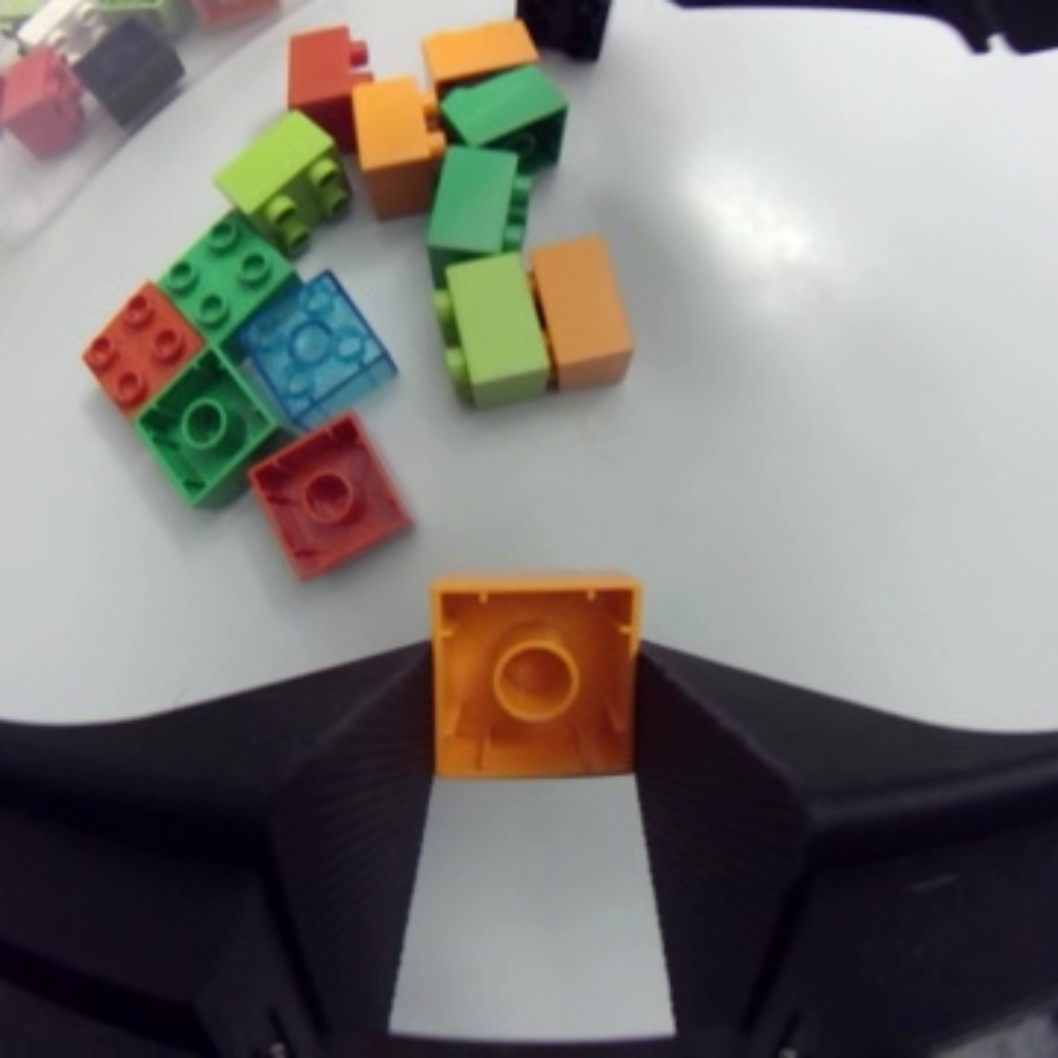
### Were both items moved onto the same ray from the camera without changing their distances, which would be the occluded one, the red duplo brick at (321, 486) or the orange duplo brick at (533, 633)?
the red duplo brick

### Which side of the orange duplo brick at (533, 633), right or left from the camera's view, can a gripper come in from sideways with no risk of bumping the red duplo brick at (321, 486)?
right

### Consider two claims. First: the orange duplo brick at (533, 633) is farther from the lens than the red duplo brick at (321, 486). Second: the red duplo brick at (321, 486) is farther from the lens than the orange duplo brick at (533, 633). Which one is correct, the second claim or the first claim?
the second claim

